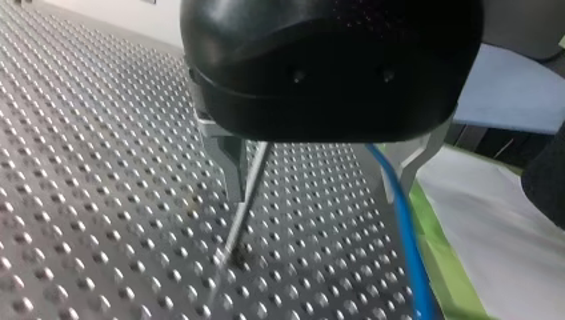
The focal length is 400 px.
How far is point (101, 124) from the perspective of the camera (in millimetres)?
347

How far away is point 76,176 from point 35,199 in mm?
36

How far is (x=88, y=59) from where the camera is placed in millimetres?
468

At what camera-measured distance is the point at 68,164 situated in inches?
11.14

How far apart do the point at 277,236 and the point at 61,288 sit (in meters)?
0.142

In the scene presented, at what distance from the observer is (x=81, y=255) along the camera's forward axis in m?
0.219

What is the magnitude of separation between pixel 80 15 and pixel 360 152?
0.464 meters

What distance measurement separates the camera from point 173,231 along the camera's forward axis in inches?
10.25

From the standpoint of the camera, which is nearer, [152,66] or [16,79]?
[16,79]

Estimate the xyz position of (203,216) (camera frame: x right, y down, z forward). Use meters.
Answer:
(-0.059, 0.031, 0.283)

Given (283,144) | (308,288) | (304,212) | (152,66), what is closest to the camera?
(308,288)

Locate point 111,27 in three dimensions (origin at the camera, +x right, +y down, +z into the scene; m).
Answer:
(-0.262, -0.217, 0.606)

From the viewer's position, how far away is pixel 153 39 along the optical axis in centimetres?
62.8

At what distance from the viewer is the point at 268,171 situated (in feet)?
1.237

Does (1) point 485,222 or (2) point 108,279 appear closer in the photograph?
(2) point 108,279

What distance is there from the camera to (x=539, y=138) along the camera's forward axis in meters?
0.965

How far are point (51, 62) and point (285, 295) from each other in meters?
0.356

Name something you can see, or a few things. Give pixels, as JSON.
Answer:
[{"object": "blue cable", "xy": [404, 231]}]
